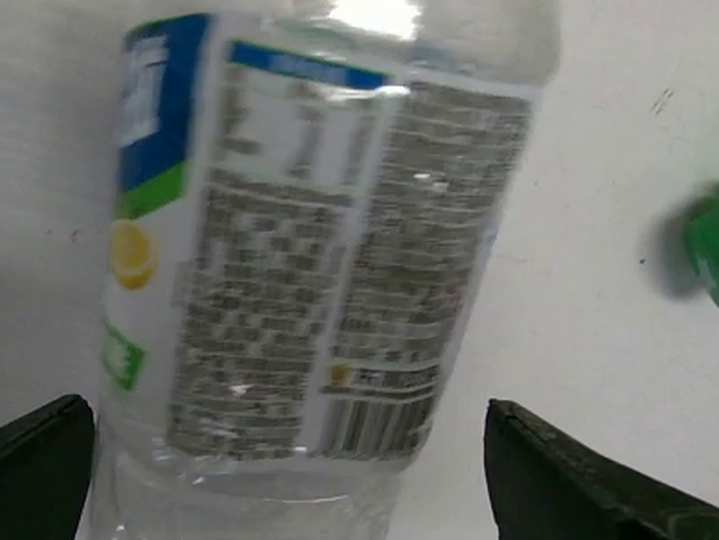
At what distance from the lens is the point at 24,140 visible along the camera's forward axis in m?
0.148

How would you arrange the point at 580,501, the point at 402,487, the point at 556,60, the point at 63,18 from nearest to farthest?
1. the point at 580,501
2. the point at 63,18
3. the point at 556,60
4. the point at 402,487

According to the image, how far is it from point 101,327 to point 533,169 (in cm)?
11.3

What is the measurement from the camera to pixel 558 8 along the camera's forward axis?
0.164 meters

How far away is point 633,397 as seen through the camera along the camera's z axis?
218 millimetres

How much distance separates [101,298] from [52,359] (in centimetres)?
2.1

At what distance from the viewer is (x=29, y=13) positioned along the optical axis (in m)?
0.139

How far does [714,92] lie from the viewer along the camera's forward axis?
182 mm

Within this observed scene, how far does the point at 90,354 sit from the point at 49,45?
0.073 meters

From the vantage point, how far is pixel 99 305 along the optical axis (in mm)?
167

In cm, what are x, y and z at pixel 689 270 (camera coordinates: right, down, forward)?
(9.2, 0.0, 20.3)

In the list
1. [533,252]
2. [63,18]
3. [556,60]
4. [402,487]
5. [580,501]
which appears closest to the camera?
[580,501]

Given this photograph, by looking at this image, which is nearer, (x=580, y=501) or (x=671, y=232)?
(x=580, y=501)

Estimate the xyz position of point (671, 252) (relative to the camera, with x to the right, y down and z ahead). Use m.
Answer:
(0.085, -0.004, 0.199)

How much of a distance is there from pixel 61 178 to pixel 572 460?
0.119 metres

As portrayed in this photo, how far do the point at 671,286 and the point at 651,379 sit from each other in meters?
0.032

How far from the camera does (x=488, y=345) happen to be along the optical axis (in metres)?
0.198

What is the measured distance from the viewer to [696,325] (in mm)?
212

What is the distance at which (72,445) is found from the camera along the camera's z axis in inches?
5.17

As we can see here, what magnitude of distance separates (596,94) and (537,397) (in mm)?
87

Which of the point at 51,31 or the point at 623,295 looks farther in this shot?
the point at 623,295

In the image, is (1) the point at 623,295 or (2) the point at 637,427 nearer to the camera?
(1) the point at 623,295

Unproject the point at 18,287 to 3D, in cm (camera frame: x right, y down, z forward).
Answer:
(-8.0, 0.4, 16.1)
